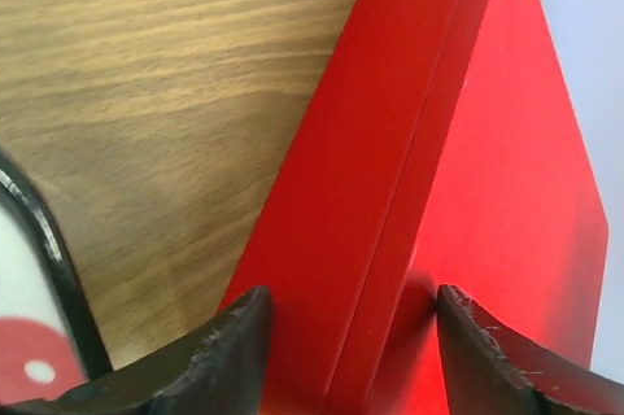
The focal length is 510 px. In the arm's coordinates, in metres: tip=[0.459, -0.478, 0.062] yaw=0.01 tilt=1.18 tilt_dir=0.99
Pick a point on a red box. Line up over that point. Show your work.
Red box: pixel (484, 208)
Where the gripper would land: (352, 297)
Offset right in the picture: about 0.052 m
Offset up in the picture: about 0.027 m
Picture right, in the arm's axes = (cos(yaw), sin(yaw)) = (cos(0.01), sin(0.01)) = (1.000, 0.010)
Picture up, in the arm's axes = (-sin(yaw), cos(yaw)) = (-0.010, 1.000)
Move = offset right * picture right + offset up * picture up = 0.052 * (1.000, 0.010) + 0.027 * (-0.010, 1.000) = (0.052, 0.028) m
New position = tip + move = (0.459, -0.478) + (0.052, 0.028) = (0.511, -0.450) m
Length of the move = sqrt(0.052^2 + 0.028^2) = 0.059 m
Lined up already (within 0.02 m)? 0.059 >= 0.02, so no
